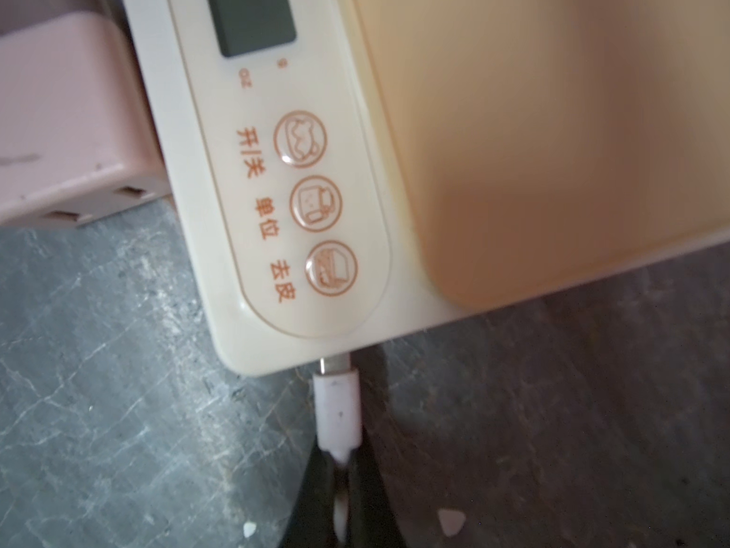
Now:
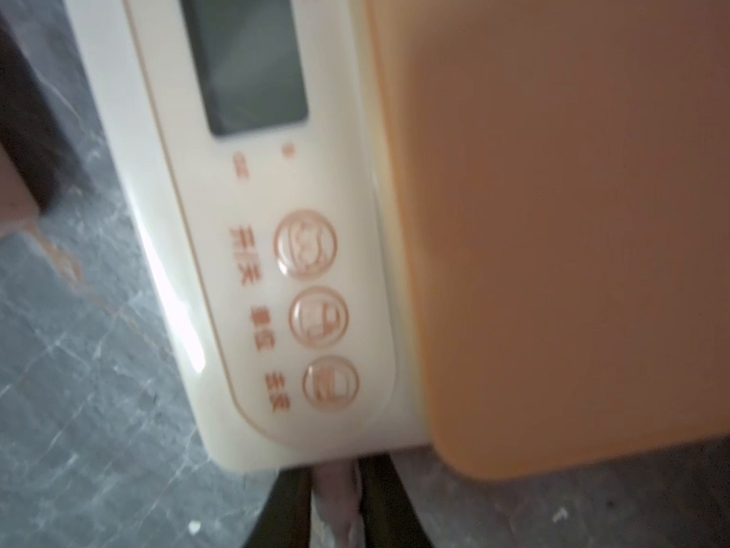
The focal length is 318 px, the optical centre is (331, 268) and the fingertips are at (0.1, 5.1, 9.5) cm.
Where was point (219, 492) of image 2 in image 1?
[283, 487]
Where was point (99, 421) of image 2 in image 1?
[181, 391]
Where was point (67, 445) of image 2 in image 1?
[142, 414]
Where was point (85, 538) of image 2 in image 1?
[130, 532]
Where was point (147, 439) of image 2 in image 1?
[222, 417]
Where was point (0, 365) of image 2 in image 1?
[104, 321]
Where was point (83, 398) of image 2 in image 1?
[172, 365]
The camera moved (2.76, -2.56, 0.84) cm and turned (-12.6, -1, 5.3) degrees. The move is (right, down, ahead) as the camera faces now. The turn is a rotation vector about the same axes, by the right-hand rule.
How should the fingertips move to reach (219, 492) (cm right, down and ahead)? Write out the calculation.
Match in image 1: (283, 487)
Lens distortion: small
Corrected for the turn = (283, 487) rotated by (12.6, 1, -5.3) degrees = (309, 399)
Parallax in y = 399 - 492 = -93 px
Pixels from centre = 399 - 268 = 131 px
Depth = (focal length * move down - pixels from centre * move ahead) / parallax = (318 * (-2.56) - 131 * 0.84) / (-93) = (-814.08 - 110.04) / (-93) = -924.12 / (-93) = 9.9 cm
Right of the camera: about -3.5 cm
Down from the camera: about 6.5 cm
From the fingertips = (right, down, depth) - fingertips = (-3.5, 6.5, 9.9) - (0.1, 5.1, 9.5) = (-3.6, 1.4, 0.4) cm
Between the fingers? maybe
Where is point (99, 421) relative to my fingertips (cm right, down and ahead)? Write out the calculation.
Match in image 1: (181, 391)
Lens distortion: small
Corrected for the turn = (181, 391) rotated by (12.6, 1, -5.3) degrees = (205, 327)
Parallax in x = 205 - 99 = 106 px
Pixels from centre = 205 - 331 = -126 px
Depth = (focal length * move right - pixels from centre * move ahead) / parallax = (318 * 2.76 - (-126) * 0.84) / 106 = (877.68 - (-105.84)) / 106 = 983.52 / 106 = 9.3 cm
Right of the camera: about -6.8 cm
Down from the camera: about 4.2 cm
From the fingertips = (right, down, depth) - fingertips = (-6.8, 4.2, 9.3) - (0.1, 5.1, 9.5) = (-6.9, -0.9, -0.2) cm
Between the fingers? no
